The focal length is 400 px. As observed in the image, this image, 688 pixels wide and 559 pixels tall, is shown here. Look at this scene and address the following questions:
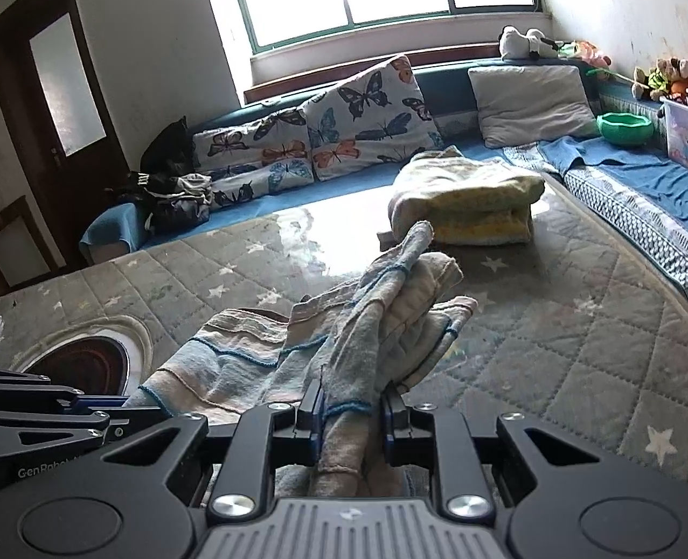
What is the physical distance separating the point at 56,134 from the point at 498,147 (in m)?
2.798

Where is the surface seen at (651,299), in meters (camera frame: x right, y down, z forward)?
(0.243, 0.013, 0.248)

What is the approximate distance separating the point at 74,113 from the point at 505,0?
3.092m

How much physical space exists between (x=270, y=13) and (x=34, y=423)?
2.865 metres

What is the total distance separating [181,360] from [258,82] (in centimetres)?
252.8

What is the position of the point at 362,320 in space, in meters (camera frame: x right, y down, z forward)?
(0.006, 0.013, 0.130)

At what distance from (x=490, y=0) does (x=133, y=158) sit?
2535 mm

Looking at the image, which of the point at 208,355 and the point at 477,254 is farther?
the point at 477,254

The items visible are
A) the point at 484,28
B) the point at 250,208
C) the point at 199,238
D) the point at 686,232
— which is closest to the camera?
the point at 199,238

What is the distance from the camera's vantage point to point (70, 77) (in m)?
1.997

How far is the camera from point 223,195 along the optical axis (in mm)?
1694

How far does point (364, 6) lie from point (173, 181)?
1782 millimetres

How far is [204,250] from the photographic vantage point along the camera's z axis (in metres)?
0.524

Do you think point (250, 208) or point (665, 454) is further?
point (250, 208)

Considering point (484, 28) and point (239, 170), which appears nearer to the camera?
point (239, 170)

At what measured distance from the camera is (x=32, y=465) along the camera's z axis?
0.102m

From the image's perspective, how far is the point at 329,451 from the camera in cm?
10.7

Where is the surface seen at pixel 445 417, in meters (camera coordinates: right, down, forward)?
(0.024, 0.033, 0.089)

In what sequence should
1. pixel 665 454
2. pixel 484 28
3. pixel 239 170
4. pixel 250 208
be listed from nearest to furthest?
pixel 665 454, pixel 250 208, pixel 239 170, pixel 484 28

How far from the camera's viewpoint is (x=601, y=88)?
1.593 metres

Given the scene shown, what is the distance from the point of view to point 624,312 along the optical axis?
248 mm

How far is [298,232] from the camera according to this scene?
0.496m

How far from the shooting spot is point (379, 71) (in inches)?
65.74
